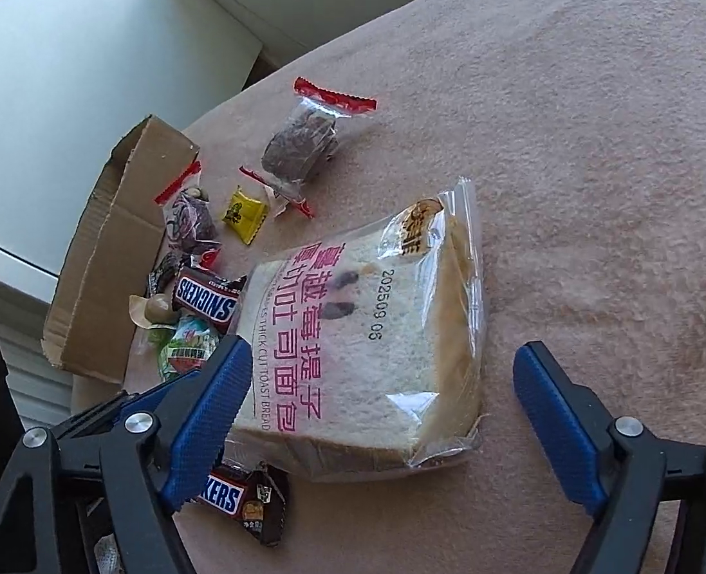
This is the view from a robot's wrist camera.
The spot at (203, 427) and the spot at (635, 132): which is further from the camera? The spot at (635, 132)
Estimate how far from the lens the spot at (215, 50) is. 656 mm
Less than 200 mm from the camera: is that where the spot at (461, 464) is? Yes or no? Yes
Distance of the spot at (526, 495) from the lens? 105 mm
